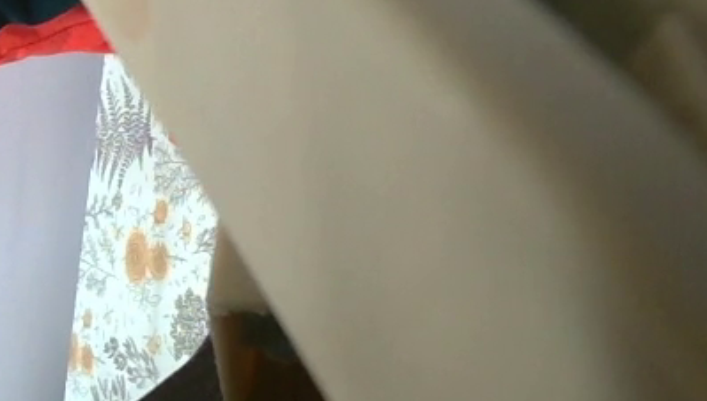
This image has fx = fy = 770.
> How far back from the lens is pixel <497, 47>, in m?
approx. 0.05m
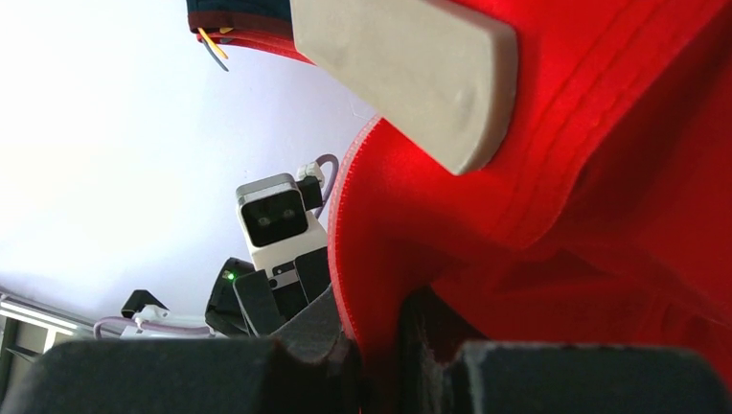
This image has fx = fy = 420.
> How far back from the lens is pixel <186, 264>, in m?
approx. 0.86m
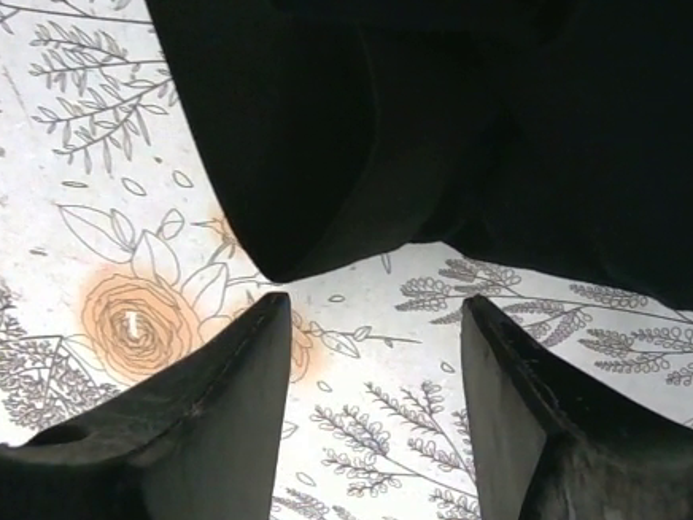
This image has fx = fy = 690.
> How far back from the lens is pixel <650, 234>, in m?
approx. 0.13m
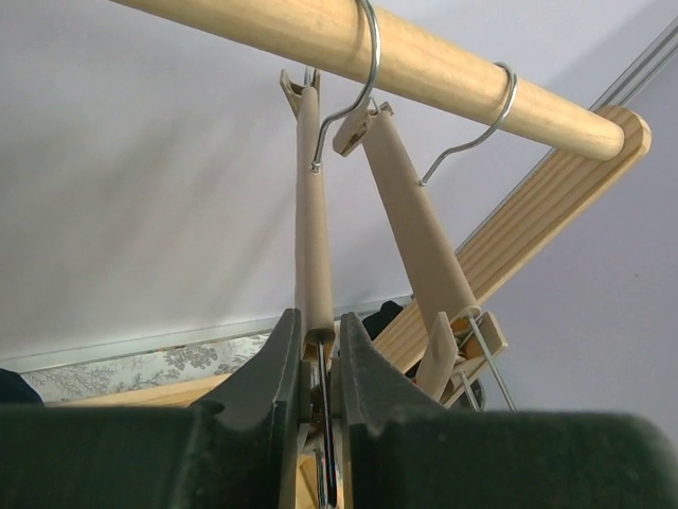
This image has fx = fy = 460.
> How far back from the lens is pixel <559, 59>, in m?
approx. 0.69m
